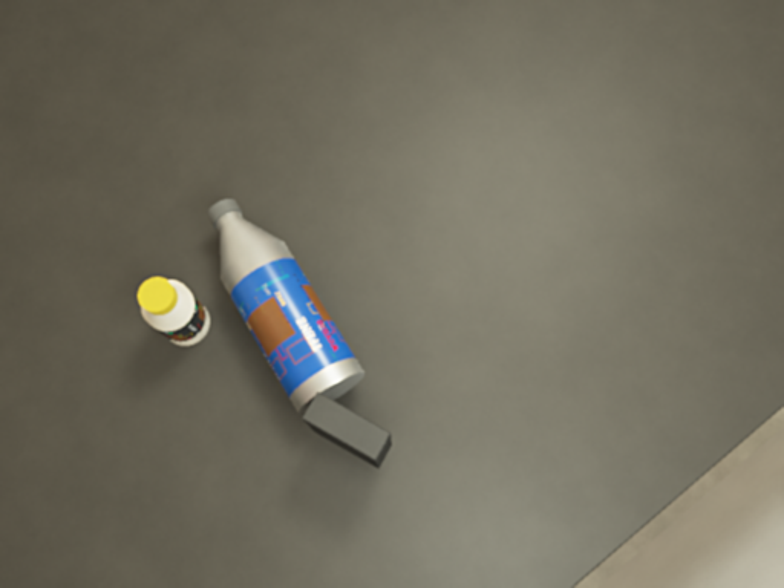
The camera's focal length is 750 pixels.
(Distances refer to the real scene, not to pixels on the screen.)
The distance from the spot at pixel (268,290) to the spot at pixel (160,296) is 9.1 centimetres.
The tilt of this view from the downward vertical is 17 deg.
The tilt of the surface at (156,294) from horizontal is 0 deg.
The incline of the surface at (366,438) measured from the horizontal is 0 deg.
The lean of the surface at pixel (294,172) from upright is 90 deg.
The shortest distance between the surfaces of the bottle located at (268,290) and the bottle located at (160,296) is 2.8 centimetres.
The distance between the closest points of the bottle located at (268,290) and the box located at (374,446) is 0.5 centimetres.
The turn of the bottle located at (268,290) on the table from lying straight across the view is 58 deg.
